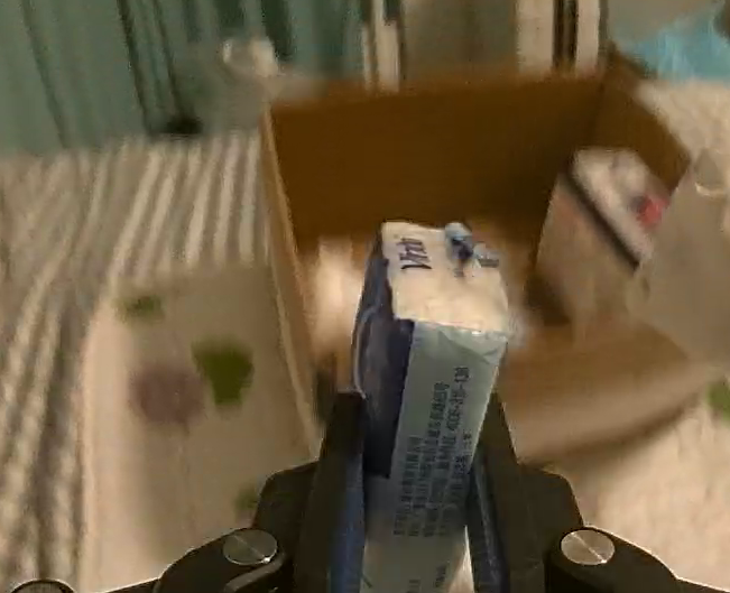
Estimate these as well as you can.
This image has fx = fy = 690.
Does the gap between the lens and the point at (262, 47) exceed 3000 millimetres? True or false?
false

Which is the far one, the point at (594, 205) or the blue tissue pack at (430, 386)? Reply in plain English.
As for the point at (594, 205) and the blue tissue pack at (430, 386), the farther away is the point at (594, 205).

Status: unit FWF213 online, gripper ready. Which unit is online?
FWF213

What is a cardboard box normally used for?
It is used for storing or carrying things.

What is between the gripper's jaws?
A blue and white packet

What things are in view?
Gripper, tissue pack, cardboard box, striped fabric, green curtain

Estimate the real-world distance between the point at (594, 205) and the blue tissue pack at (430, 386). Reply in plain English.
distance from the point at (594, 205) to the blue tissue pack at (430, 386) is roughly 278 millimetres

